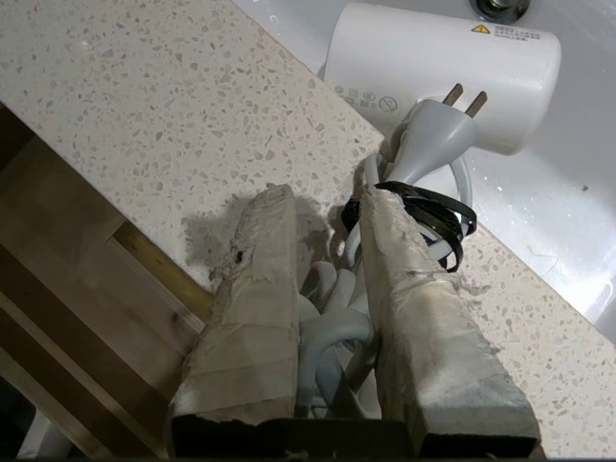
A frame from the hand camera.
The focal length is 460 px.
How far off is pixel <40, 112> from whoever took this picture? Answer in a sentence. Pixel <40, 112> has a depth from the camera of 0.241 m.
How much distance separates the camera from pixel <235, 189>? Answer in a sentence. The scene depth at pixel <235, 189> is 0.245 m.
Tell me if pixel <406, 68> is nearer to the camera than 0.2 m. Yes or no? no
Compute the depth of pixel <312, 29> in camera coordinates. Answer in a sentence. The camera sees pixel <312, 29> at a depth of 0.404 m.
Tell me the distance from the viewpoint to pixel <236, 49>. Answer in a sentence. Along the camera's viewing axis, pixel <236, 49> is 0.249 m out.
